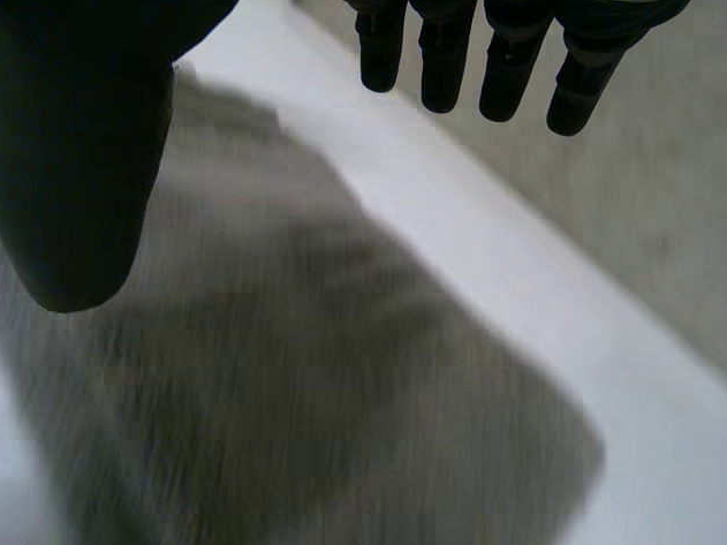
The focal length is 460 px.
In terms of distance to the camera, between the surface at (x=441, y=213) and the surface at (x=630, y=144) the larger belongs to the surface at (x=630, y=144).
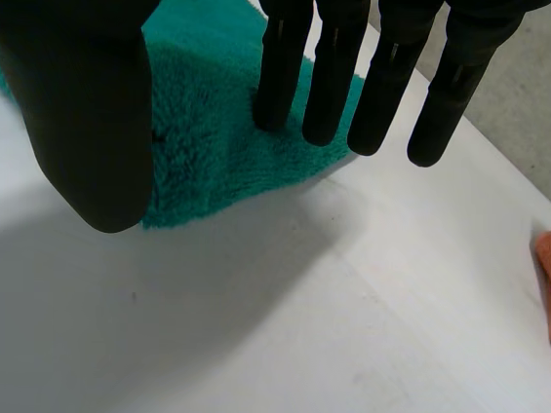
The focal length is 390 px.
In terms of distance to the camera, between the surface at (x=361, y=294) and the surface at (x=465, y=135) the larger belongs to the surface at (x=465, y=135).
